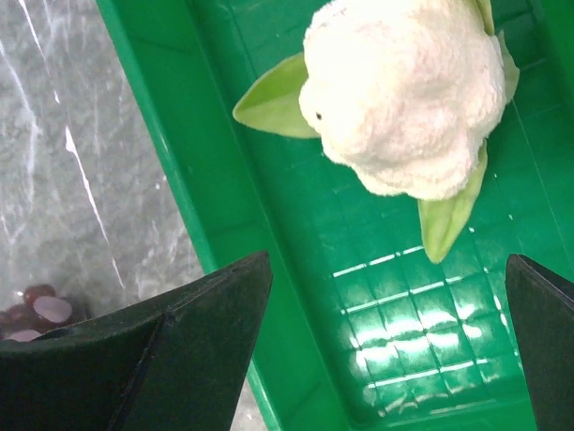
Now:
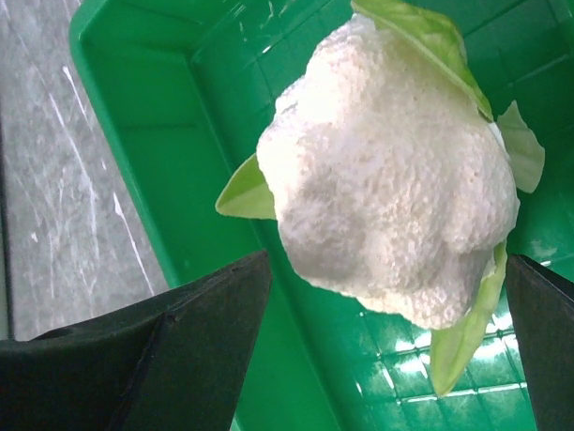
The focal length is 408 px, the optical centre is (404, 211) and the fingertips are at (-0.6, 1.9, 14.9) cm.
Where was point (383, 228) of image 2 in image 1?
[422, 95]
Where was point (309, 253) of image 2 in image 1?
[354, 122]
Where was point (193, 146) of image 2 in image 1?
[191, 72]
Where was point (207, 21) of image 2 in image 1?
out of view
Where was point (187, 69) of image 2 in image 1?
[183, 1]
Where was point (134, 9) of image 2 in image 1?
out of view
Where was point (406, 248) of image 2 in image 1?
[436, 114]
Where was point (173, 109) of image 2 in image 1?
[174, 34]
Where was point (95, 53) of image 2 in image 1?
out of view
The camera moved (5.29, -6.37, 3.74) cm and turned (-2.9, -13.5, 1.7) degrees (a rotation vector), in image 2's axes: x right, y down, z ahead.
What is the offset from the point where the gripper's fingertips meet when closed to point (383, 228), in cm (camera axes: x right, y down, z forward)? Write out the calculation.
Same point in image 1: (422, 95)
Lens distortion: small
With the camera's turn undone = (422, 95) rotated by (2.9, 13.5, -1.7) degrees = (518, 65)
Disparity in y = 65 - 228 = -163 px
Pixels from centre = 65 - 211 = -146 px
Depth = (focal length × move down - pixels from centre × move ahead) / disparity = (408 × (-6.37) - (-146) × 3.74) / (-163) = (-2598.96 - (-546.04)) / (-163) = -2052.92 / (-163) = 12.6 cm
Right of the camera = (x - centre x) × depth / focal length = (383 - 404) × 12.6 / 408 = -0.6 cm
Down from the camera = (y - centre y) × depth / focal length = (228 - 211) × 12.6 / 408 = 0.5 cm
Offset = (right, down, depth) - fingertips = (-0.6, 0.5, 12.6) - (-0.6, 1.9, 14.9) = (0.0, -1.4, -2.3) cm
Between the fingers? no
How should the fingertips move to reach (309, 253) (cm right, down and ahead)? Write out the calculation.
Same point in image 1: (354, 122)
Lens distortion: small
With the camera's turn undone = (354, 122) rotated by (2.9, 13.5, -1.7) degrees = (448, 100)
Disparity in y = 100 - 253 = -153 px
Pixels from centre = 100 - 211 = -111 px
Depth = (focal length × move down - pixels from centre × move ahead) / disparity = (408 × (-6.37) - (-111) × 3.74) / (-153) = (-2598.96 - (-415.14)) / (-153) = -2183.82 / (-153) = 14.3 cm
Right of the camera = (x - centre x) × depth / focal length = (309 - 404) × 14.3 / 408 = -3.3 cm
Down from the camera = (y - centre y) × depth / focal length = (253 - 211) × 14.3 / 408 = 1.5 cm
Offset = (right, down, depth) - fingertips = (-3.3, 1.5, 14.3) - (-0.6, 1.9, 14.9) = (-2.7, -0.4, -0.6) cm
Between the fingers? maybe
